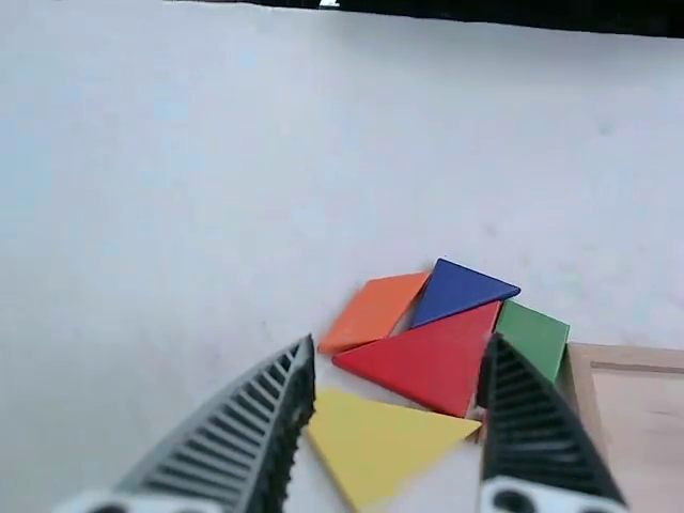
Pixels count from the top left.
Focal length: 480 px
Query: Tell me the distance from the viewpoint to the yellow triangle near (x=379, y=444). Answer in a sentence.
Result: From the viewpoint of this photo, the yellow triangle near (x=379, y=444) is 8.3 inches away.
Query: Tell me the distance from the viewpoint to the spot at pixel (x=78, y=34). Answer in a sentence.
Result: From the viewpoint of this photo, the spot at pixel (x=78, y=34) is 13.9 inches away.
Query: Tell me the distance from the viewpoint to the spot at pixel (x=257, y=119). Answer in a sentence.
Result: From the viewpoint of this photo, the spot at pixel (x=257, y=119) is 12.2 inches away.
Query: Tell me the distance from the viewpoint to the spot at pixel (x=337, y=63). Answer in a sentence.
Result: From the viewpoint of this photo, the spot at pixel (x=337, y=63) is 13.2 inches away.
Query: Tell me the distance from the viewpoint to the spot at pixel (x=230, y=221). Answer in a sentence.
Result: From the viewpoint of this photo, the spot at pixel (x=230, y=221) is 10.7 inches away.
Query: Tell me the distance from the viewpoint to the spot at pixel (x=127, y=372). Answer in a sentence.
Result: From the viewpoint of this photo, the spot at pixel (x=127, y=372) is 9.0 inches away.
